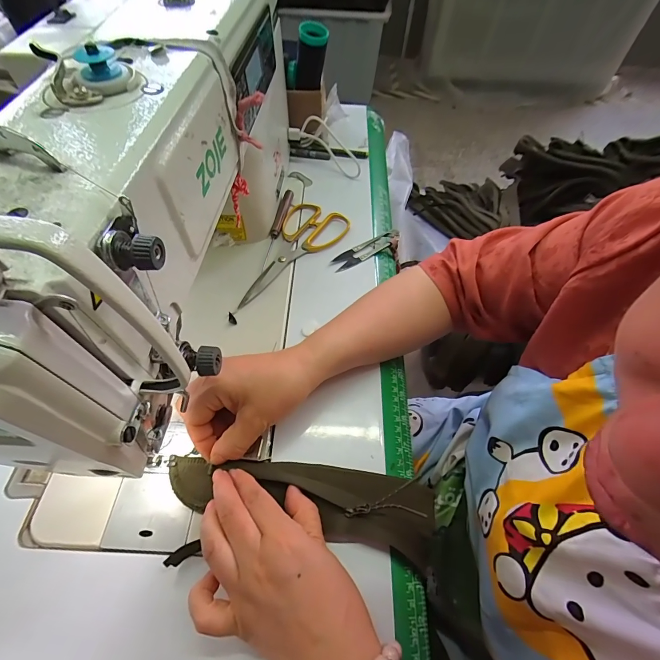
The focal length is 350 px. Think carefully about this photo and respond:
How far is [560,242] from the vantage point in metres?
0.27

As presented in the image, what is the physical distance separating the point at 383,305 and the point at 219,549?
8.92 inches

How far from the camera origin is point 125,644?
233 mm

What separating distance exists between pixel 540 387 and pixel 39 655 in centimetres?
39.4

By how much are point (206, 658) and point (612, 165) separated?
3.627 feet

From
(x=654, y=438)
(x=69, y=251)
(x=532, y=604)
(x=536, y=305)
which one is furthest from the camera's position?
(x=536, y=305)

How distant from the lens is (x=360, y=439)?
311 millimetres

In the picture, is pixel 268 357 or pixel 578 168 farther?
pixel 578 168

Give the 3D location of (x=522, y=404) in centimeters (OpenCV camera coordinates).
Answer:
(15.6, 6.0, 28.1)

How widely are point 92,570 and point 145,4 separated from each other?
0.49 metres

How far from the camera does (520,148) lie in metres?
0.91

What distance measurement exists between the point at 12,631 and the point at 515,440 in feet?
1.27

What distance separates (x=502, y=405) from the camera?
0.30 m

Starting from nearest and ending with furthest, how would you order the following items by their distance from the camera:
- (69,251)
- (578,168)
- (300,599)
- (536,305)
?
(69,251), (300,599), (536,305), (578,168)

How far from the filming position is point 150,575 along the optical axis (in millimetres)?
253

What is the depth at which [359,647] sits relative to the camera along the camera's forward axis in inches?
7.78

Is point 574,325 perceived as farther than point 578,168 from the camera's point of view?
No

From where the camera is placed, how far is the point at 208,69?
0.23 m

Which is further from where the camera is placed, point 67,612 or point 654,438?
point 67,612

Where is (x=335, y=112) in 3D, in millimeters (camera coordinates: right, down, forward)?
(9, -374, 599)

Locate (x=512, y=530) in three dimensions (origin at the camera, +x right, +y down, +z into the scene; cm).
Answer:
(13.4, 14.7, 25.6)

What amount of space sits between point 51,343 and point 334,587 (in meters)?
0.20

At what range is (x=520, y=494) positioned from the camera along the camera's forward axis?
0.875 ft
